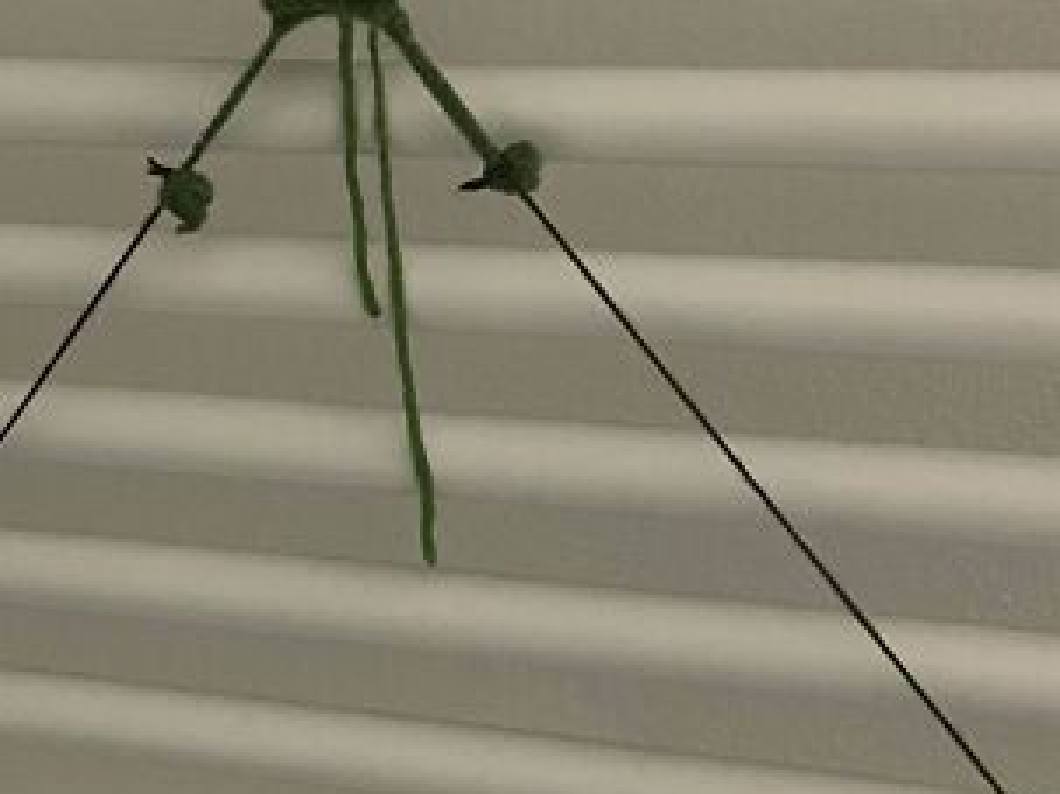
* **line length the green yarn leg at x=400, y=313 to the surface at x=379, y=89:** 4.5 centimeters
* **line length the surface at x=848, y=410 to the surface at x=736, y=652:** 6.2 centimeters
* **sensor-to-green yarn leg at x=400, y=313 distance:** 62.2 centimeters
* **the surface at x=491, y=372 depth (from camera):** 68.5 centimeters
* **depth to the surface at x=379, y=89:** 62.3 centimeters
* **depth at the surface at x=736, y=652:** 63.5 centimeters
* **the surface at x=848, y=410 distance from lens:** 66.1 centimeters
